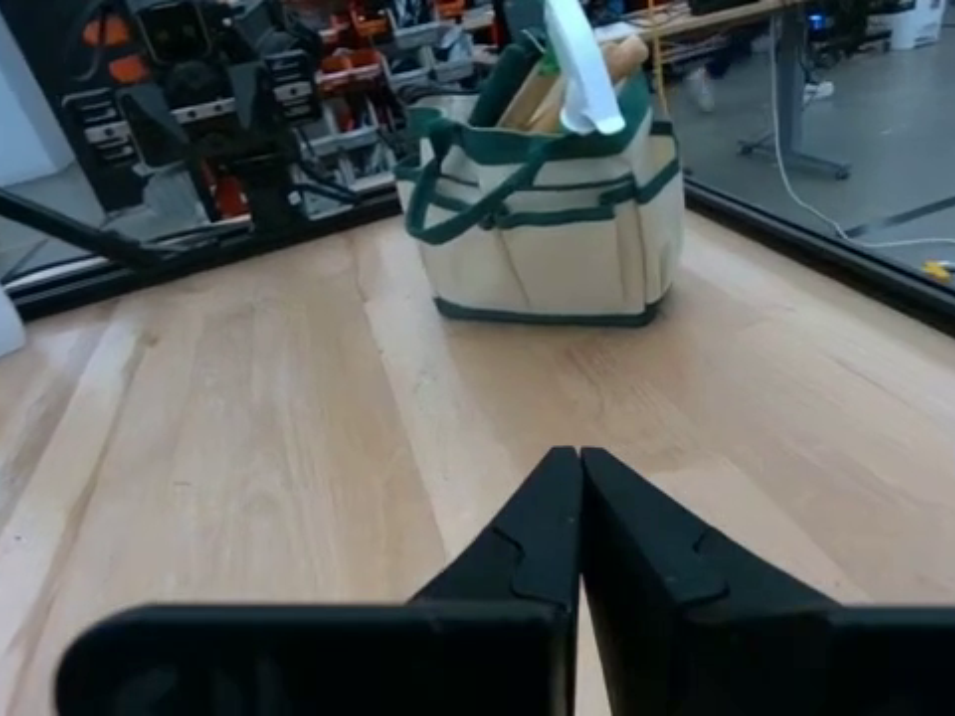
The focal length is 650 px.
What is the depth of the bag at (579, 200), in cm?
38.9
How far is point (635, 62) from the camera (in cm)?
36.2
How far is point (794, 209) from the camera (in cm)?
263.0
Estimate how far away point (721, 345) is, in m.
0.396
